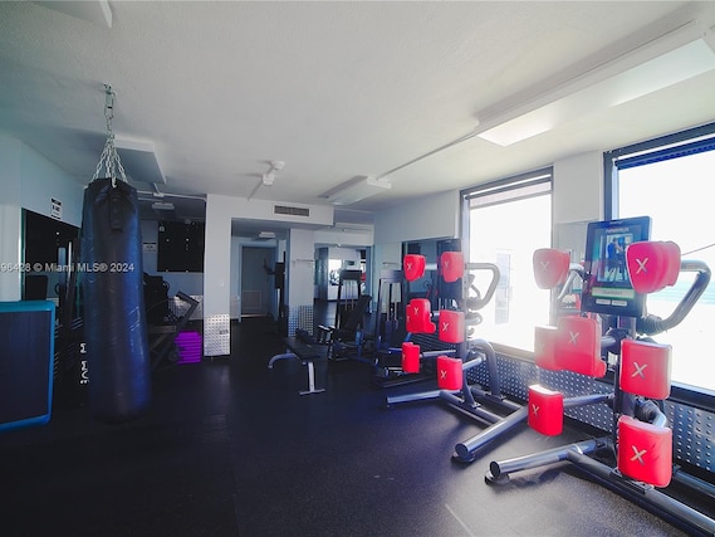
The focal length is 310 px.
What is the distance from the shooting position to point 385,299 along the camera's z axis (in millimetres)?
5424

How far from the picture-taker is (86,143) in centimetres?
318

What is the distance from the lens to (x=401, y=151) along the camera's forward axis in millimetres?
3155

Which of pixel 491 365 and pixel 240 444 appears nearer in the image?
pixel 240 444

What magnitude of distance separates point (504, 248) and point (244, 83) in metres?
3.82

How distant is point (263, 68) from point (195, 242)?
6183 mm

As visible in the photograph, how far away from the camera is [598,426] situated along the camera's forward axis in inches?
104

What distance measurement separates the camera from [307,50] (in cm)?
168

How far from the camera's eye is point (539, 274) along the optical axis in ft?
6.69

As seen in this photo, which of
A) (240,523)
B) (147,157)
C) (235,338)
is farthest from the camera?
(235,338)

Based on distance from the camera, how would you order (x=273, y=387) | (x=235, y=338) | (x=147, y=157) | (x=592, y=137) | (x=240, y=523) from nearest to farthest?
(x=240, y=523), (x=592, y=137), (x=147, y=157), (x=273, y=387), (x=235, y=338)

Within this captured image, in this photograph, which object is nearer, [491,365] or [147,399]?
[147,399]

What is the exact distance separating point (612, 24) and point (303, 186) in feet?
12.7

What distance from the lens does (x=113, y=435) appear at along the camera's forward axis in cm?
282

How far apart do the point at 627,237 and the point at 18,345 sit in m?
4.99

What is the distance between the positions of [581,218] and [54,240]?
597cm

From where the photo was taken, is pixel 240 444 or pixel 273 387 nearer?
pixel 240 444

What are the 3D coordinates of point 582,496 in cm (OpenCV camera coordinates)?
(146, 146, 193)

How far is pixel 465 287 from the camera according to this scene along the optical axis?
3026 millimetres

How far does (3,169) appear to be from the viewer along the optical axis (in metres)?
3.14

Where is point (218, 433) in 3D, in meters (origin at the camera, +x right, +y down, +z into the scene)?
(-1.20, 1.43, 2.82)

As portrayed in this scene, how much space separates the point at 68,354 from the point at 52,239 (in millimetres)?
1445

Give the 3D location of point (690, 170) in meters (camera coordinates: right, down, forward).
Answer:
(2.80, -0.82, 2.46)
